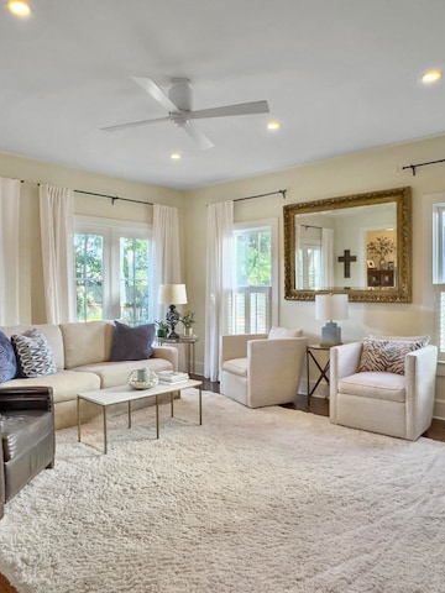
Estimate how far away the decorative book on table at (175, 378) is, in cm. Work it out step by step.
Endpoints: (157, 377), (189, 377)
Physical size ≈ 28.1 cm
Size in pixels = 189 - 157 = 32 px
Focal length ≈ 430 px
Distance from the camera = focal length × physical size / size in pixels = 430 × 28.1 / 32 = 377.6 cm
